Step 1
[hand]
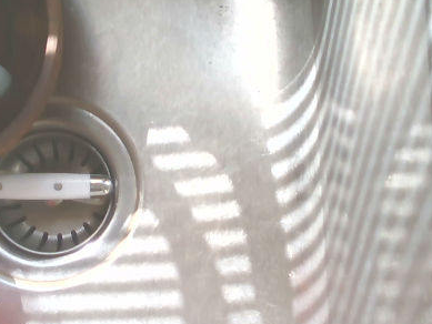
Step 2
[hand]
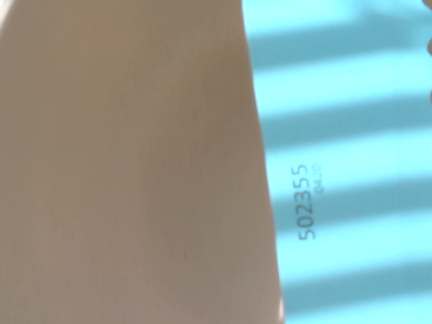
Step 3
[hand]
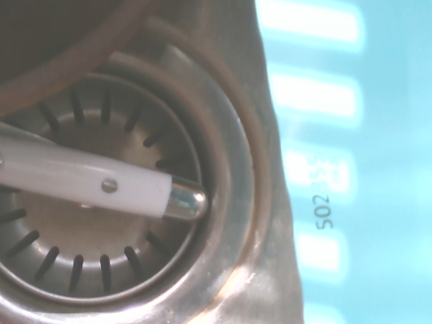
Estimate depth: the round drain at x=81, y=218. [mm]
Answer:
220 mm.
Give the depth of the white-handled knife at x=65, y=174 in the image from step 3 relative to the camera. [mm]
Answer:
202 mm.
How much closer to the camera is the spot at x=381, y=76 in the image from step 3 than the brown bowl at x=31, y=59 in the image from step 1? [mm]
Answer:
166 mm.
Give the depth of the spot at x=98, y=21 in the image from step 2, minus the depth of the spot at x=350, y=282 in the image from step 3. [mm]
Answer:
-39 mm.
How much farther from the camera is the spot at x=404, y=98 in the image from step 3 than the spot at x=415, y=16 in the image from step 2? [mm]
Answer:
73 mm.
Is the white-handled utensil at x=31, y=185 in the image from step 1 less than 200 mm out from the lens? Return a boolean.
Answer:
False
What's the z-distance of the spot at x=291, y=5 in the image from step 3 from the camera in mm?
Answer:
214 mm.
